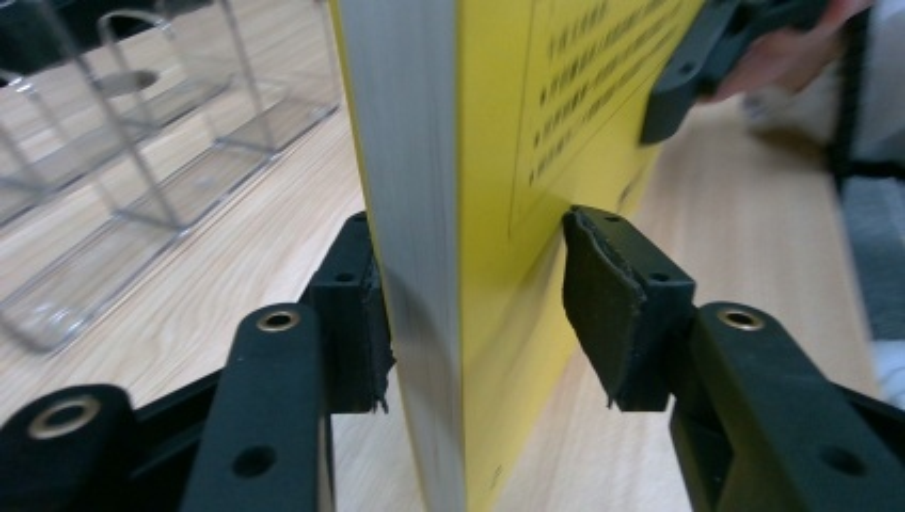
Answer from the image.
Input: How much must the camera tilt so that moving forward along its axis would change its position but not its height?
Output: 45 deg
